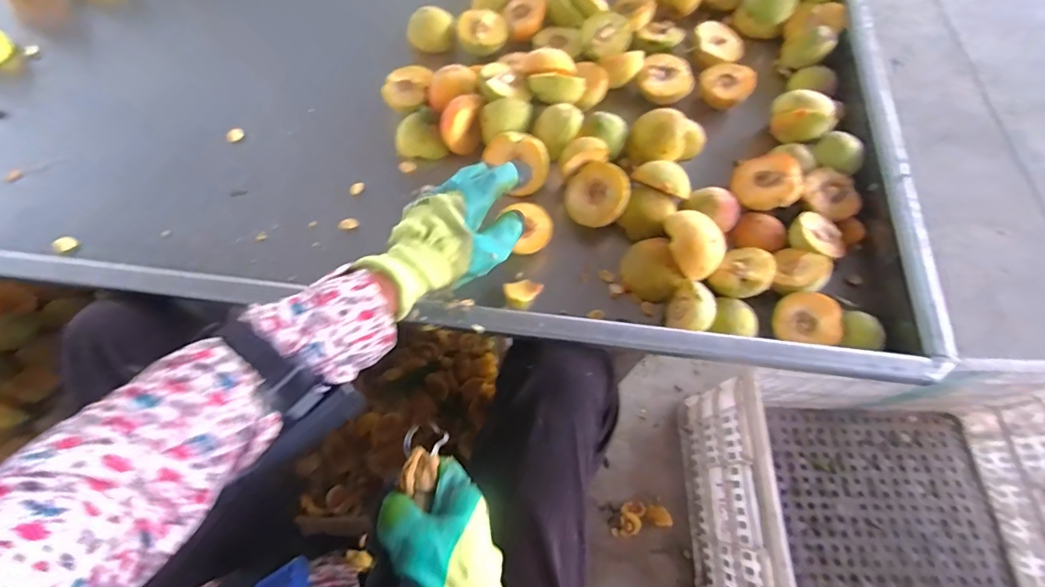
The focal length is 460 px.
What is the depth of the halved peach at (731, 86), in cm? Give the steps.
Endpoints: (698, 85), (756, 85)
Real span ~ 7.1 cm
Apparent span = 756 - 698 = 58 px
Depth = focal length * real span / apparent span = 460 * 7.1 / 58 = 56.3 cm
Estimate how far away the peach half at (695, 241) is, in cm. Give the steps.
Endpoints: (695, 210), (695, 280)
Real span ~ 6.8 cm
Apparent span = 280 - 210 = 70 px
Depth = focal length * real span / apparent span = 460 * 6.8 / 70 = 44.7 cm
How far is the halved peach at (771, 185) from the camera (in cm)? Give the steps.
Endpoints: (730, 181), (803, 181)
Real span ~ 8.2 cm
Apparent span = 803 - 730 = 73 px
Depth = focal length * real span / apparent span = 460 * 8.2 / 73 = 51.7 cm
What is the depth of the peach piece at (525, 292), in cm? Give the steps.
Endpoints: (502, 288), (543, 288)
Real span ~ 4.1 cm
Apparent span = 543 - 502 = 41 px
Depth = focal length * real span / apparent span = 460 * 4.1 / 41 = 46.0 cm
